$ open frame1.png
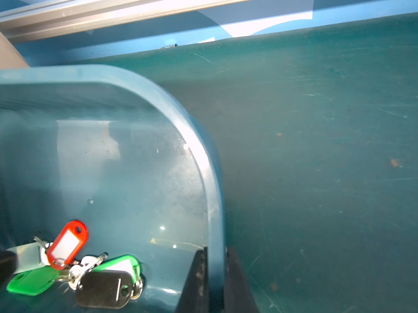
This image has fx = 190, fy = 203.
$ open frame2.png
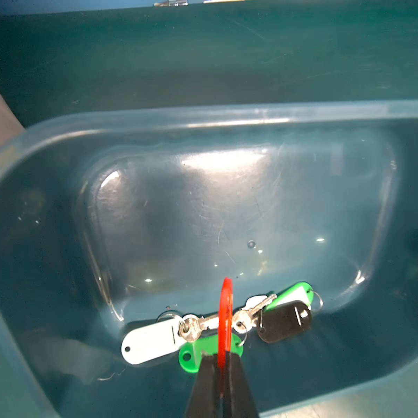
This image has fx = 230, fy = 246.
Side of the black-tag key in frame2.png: right.
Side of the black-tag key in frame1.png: left.
